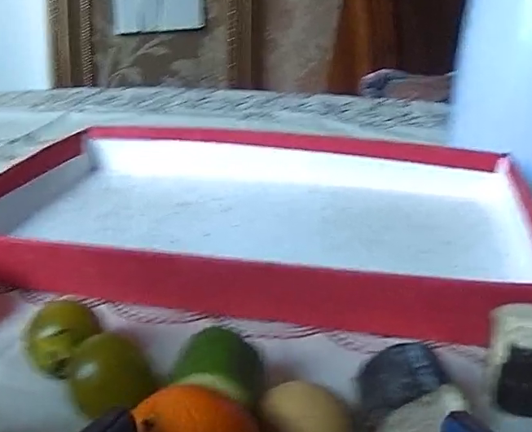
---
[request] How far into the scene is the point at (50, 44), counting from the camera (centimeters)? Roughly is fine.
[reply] Around 103 cm.
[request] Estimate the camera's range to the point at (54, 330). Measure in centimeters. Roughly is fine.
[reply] 22 cm from the camera.
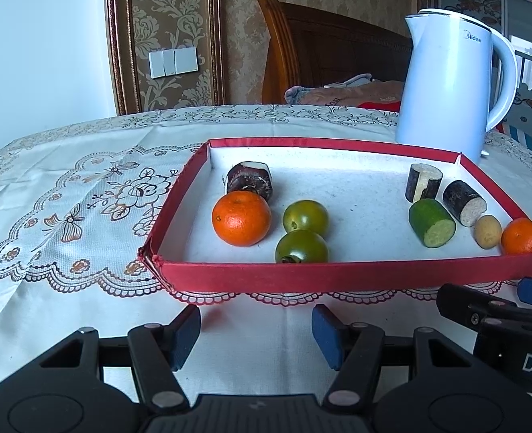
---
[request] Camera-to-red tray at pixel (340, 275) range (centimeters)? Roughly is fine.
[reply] About 17 cm.
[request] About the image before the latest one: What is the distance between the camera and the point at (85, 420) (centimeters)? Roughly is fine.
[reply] Its depth is about 21 cm.
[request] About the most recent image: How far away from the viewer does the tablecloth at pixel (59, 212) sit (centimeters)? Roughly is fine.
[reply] Depth: 27 cm.
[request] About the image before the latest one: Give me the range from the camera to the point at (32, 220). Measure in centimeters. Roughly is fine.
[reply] 38 cm.
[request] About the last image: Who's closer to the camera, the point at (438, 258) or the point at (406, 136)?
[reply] The point at (438, 258) sits closer.
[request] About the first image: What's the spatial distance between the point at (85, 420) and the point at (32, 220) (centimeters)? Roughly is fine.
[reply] It's about 20 cm.
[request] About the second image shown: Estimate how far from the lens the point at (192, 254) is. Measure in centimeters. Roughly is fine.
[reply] The point at (192, 254) sits about 22 cm away.
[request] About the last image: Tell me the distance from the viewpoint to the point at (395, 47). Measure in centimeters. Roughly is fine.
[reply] 180 cm from the camera.
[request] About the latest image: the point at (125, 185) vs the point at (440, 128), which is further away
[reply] It would be the point at (440, 128).
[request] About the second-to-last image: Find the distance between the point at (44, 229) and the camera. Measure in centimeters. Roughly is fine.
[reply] Close to 36 cm.
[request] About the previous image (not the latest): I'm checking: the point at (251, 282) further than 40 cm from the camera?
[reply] No.
